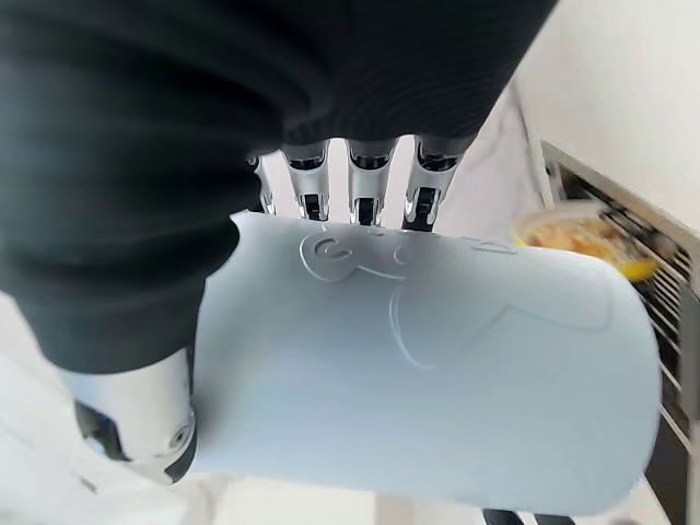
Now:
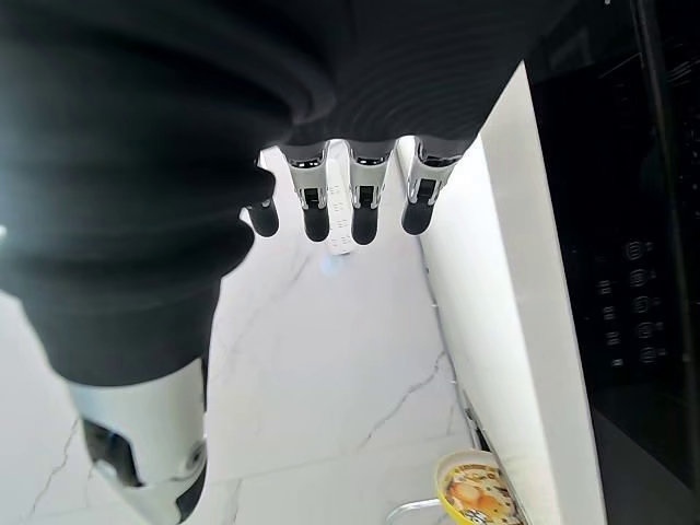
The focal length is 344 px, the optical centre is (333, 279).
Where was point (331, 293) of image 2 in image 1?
hidden
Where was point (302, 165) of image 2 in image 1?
on the gripper
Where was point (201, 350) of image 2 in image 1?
on the gripper
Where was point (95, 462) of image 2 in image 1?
on the gripper
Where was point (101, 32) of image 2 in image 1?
on the gripper
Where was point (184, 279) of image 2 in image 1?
on the gripper
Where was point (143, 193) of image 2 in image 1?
on the gripper
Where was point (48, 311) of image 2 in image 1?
on the gripper
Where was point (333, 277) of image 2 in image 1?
hidden
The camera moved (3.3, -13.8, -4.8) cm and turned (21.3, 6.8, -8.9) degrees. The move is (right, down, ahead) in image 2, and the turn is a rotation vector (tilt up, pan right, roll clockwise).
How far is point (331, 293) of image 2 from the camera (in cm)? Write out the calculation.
Match in image 1: hidden, so can't triangulate
Estimated depth: about 75.3 cm
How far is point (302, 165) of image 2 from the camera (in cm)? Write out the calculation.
Match in image 1: it moves with the camera, so can't triangulate
Estimated depth: about 13.8 cm
